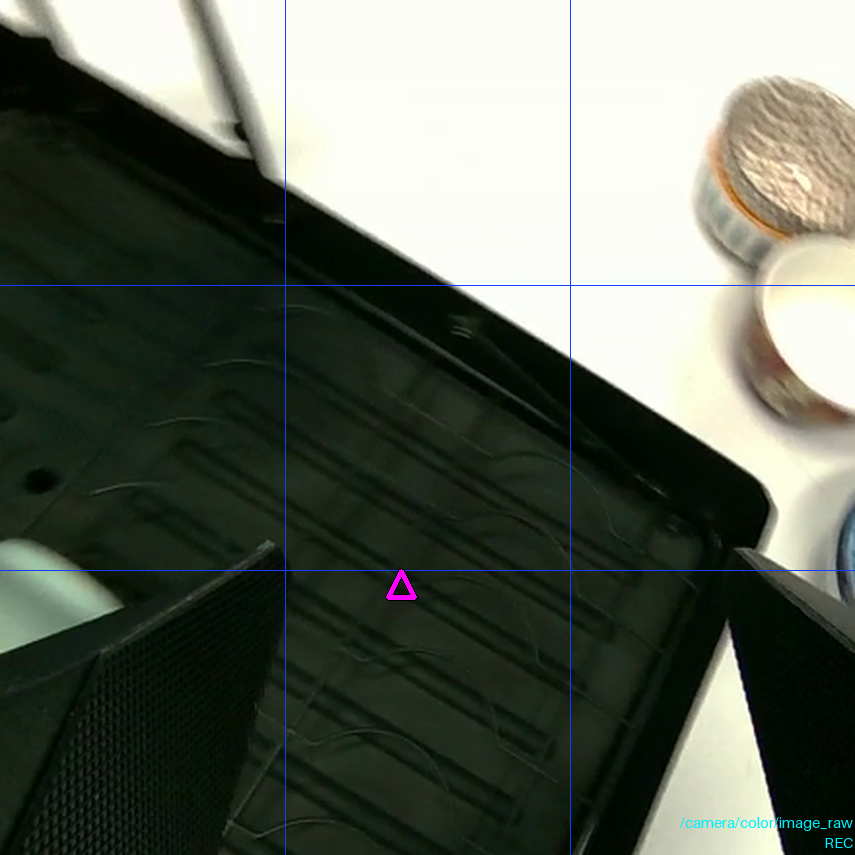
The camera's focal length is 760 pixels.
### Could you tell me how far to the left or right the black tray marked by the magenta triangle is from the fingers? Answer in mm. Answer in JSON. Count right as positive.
{"right_mm": -55}

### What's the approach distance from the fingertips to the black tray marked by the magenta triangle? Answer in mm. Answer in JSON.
{"estimate_mm": 98}

